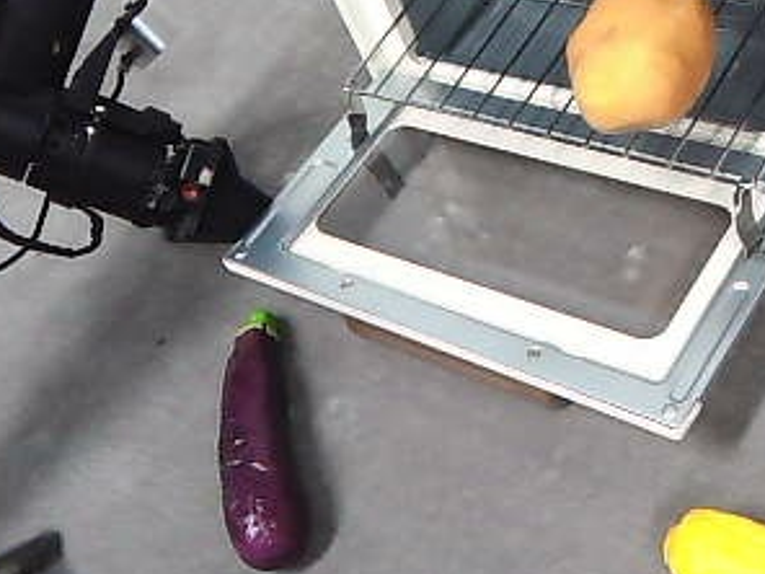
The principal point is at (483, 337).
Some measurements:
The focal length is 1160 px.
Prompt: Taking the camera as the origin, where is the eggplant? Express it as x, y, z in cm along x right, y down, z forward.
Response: (-10.4, 8.1, 55.3)

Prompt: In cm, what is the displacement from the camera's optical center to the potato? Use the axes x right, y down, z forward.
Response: (7.2, -13.2, 51.9)

